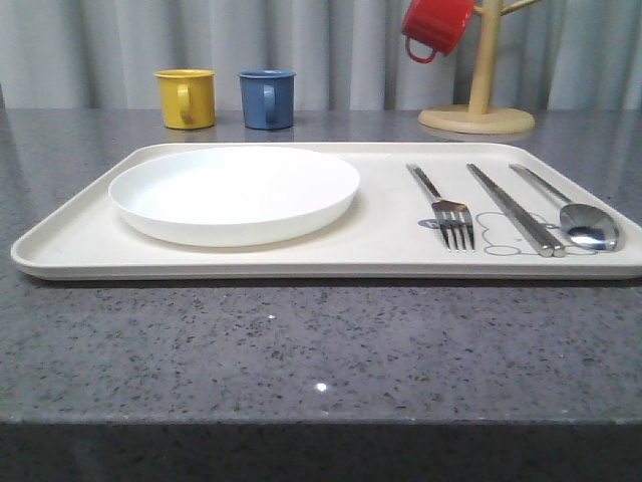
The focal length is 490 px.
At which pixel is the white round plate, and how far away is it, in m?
(162, 190), 0.408 m
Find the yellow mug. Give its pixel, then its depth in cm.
(187, 94), 60.6 cm
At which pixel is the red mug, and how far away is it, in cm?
(439, 24), 60.5 cm
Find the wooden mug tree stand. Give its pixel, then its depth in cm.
(477, 118), 66.2 cm
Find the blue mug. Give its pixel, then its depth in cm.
(268, 93), 60.5 cm
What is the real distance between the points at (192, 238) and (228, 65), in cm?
52.3
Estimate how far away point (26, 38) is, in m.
0.730
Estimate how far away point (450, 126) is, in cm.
62.8
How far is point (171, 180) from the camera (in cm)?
42.0
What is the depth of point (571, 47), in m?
0.736
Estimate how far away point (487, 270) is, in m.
0.264
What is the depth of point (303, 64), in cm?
74.3
